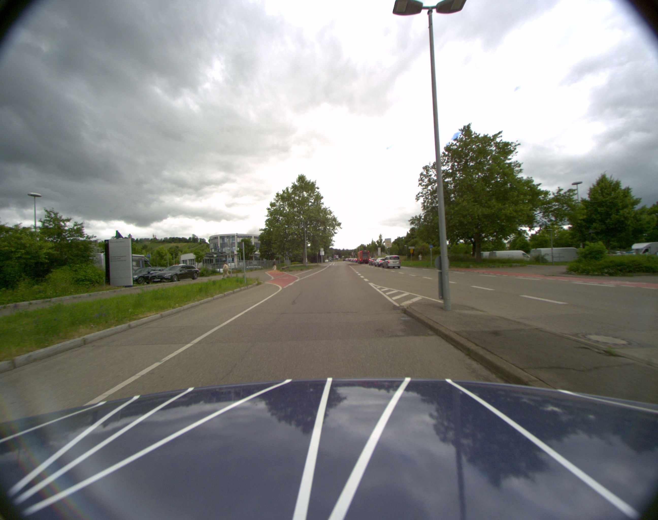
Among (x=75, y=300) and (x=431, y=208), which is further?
(x=431, y=208)

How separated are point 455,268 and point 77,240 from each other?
3279 cm

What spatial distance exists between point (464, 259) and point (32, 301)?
47.7 m

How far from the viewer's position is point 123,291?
525 inches

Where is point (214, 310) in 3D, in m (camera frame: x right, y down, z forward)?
(-4.18, 1.73, 8.33)

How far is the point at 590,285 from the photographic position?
1126 centimetres

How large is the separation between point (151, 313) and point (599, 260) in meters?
24.6

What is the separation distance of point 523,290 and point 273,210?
1629 inches

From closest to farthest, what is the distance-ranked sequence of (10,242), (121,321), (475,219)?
1. (121,321)
2. (10,242)
3. (475,219)

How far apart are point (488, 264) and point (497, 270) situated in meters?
9.07

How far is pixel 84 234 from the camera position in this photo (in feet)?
45.1

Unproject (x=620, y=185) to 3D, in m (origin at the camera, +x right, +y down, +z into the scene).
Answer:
(33.49, -8.84, 26.68)

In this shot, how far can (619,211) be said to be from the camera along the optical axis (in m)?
25.9

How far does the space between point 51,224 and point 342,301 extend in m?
16.3

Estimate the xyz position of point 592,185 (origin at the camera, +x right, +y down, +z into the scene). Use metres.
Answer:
(32.38, -9.44, 28.50)

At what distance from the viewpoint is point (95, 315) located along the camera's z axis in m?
6.31

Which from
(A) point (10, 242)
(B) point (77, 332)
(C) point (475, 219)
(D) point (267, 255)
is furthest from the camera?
(D) point (267, 255)

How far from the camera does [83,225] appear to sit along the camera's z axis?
1305cm

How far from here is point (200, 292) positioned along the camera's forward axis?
1079 cm

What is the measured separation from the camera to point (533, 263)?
28.4 m

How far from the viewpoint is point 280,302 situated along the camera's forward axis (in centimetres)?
970

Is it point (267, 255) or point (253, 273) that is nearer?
point (253, 273)

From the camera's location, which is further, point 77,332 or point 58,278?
point 58,278
